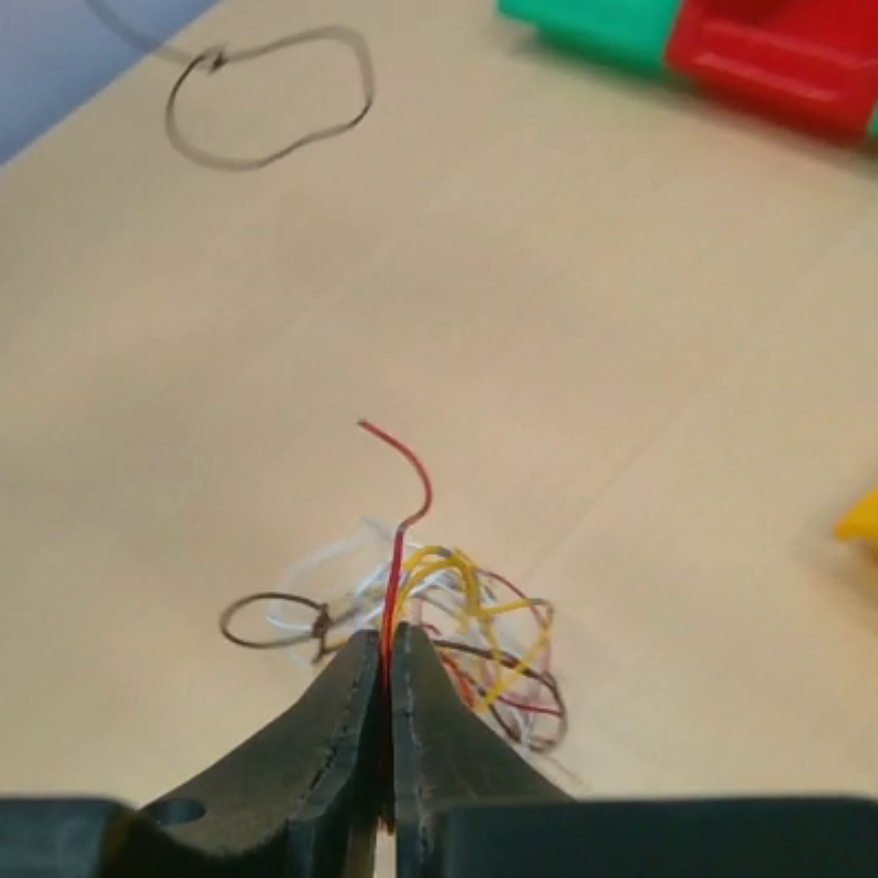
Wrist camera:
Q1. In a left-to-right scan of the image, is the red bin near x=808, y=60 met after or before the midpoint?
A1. After.

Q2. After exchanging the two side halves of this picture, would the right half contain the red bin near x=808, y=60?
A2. No.

